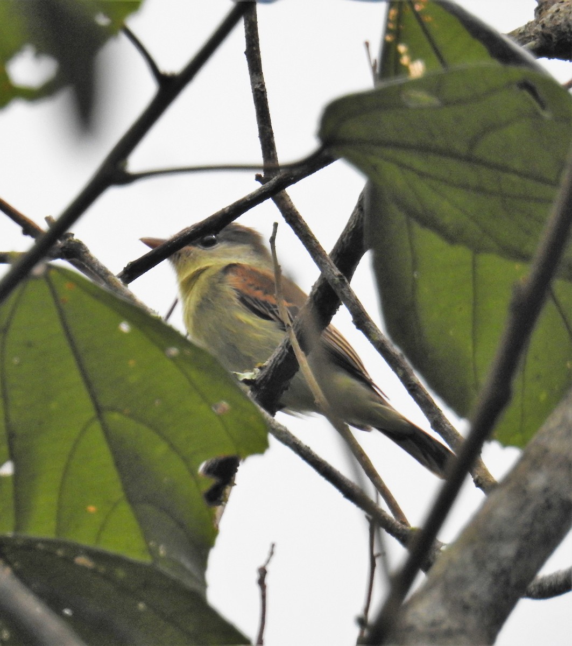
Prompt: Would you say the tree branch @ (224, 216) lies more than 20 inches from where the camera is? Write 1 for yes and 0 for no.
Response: 0

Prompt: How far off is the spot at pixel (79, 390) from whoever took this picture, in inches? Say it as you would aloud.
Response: Eleven inches.

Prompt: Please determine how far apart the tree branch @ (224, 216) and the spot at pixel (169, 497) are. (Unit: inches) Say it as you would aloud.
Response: Four inches.

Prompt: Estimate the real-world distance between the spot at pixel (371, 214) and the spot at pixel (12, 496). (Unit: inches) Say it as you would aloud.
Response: Four inches.

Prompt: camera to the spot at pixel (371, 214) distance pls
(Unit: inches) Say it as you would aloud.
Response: Eleven inches.

